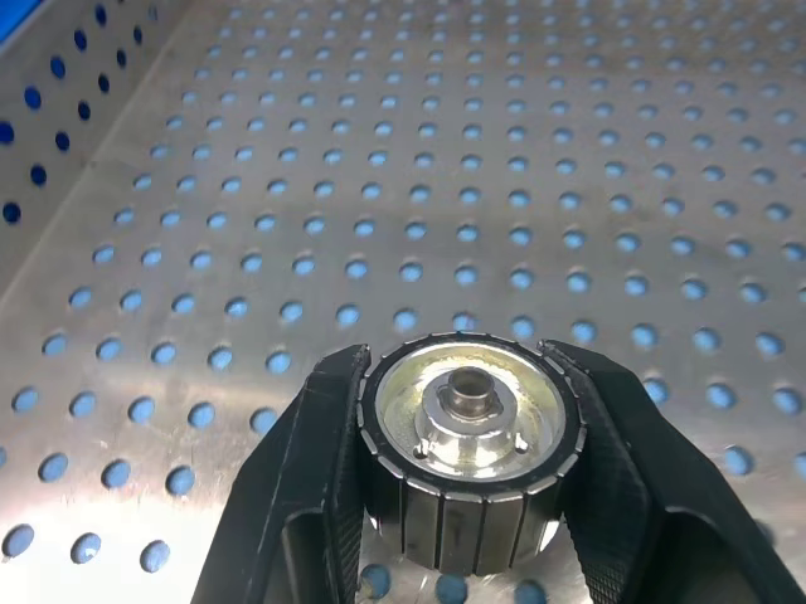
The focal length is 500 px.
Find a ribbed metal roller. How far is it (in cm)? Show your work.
Location: (474, 430)
Edges: (433, 568), (494, 338)
Size in pixels = √((494 - 433)² + (568 - 338)²) = 238 px
True size ≈ 3.8 cm
Distance from the camera = focal length · true size / size in pixels = 500 · 3.8 / 238 = 8.0 cm
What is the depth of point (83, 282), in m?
0.158
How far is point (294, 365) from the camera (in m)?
0.141
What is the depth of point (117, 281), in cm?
15.9
